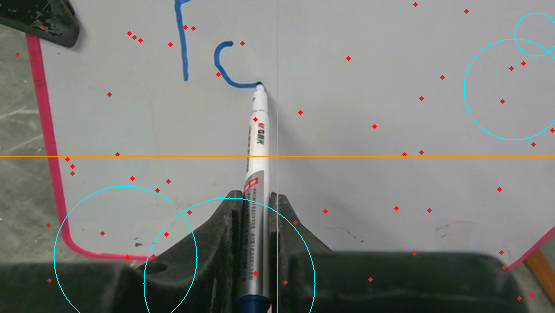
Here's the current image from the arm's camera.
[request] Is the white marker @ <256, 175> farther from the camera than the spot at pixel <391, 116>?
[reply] no
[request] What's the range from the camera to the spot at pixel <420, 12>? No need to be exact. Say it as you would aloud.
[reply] eight inches
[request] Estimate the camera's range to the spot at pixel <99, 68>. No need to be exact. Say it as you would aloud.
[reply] seven inches
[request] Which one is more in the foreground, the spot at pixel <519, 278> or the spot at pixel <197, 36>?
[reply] the spot at pixel <197, 36>
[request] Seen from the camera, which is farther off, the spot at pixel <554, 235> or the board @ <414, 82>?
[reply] the spot at pixel <554, 235>
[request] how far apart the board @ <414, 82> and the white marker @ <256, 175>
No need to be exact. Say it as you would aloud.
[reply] five inches
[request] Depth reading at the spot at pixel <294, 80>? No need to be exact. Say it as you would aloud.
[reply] eight inches
